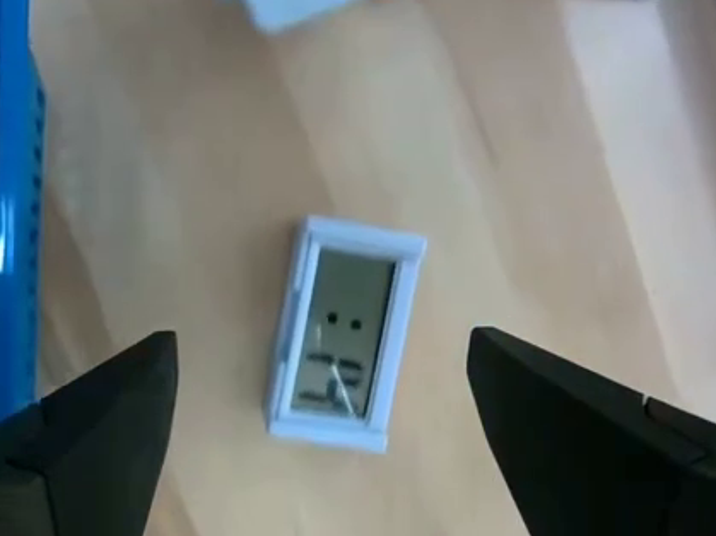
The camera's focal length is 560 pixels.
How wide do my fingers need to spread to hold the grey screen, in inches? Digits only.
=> 0.9
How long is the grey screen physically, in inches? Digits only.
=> 1.9
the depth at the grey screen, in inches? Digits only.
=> 6.5
